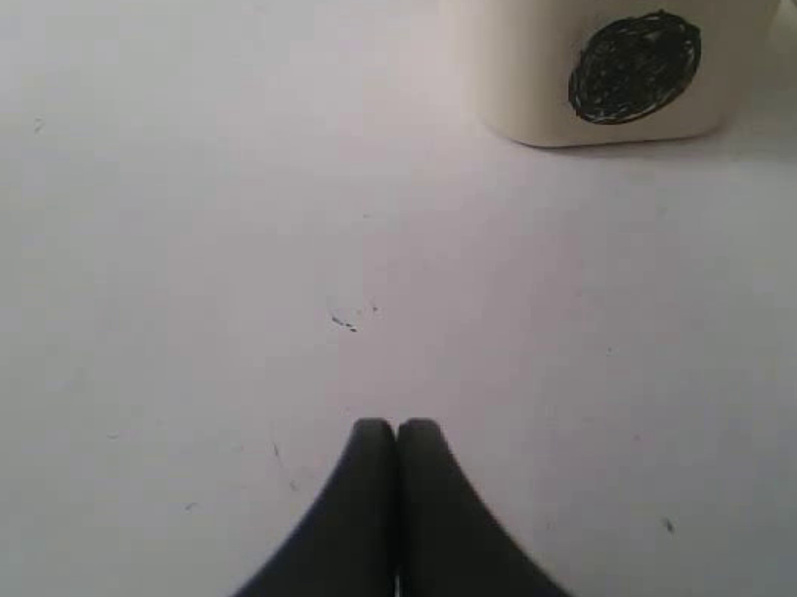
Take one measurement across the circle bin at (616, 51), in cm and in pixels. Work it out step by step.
Actual size ≈ 17.5 cm
Opposite edges: (451, 44), (761, 44)
Apparent size = 761 - 451 = 310 px
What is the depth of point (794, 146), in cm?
43.8
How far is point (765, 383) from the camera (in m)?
0.308
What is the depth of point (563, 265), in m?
0.363
